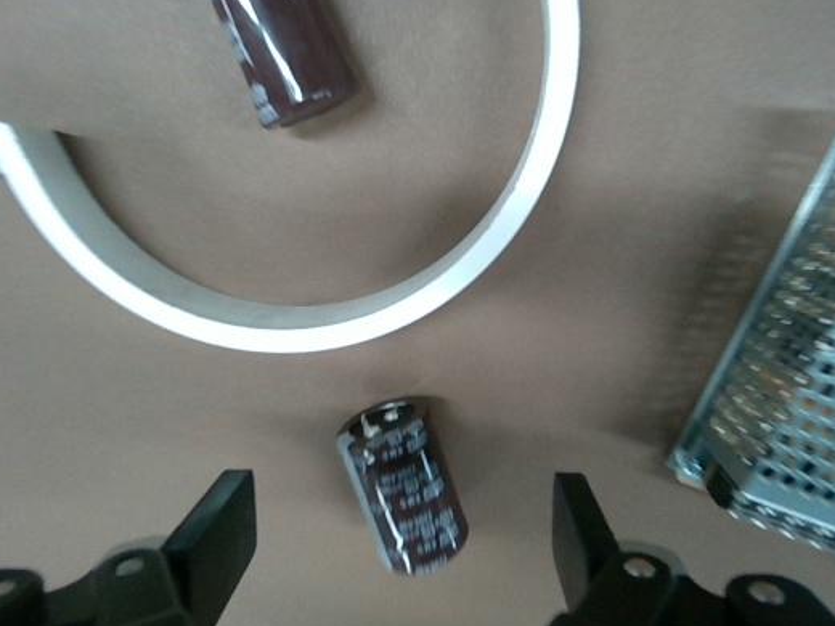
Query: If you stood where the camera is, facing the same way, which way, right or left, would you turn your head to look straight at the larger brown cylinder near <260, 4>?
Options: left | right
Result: left
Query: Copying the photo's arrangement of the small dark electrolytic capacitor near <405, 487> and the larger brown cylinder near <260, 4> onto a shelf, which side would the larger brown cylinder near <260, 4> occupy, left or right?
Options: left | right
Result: left
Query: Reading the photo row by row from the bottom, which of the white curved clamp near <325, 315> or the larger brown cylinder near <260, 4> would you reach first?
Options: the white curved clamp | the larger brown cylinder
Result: the white curved clamp
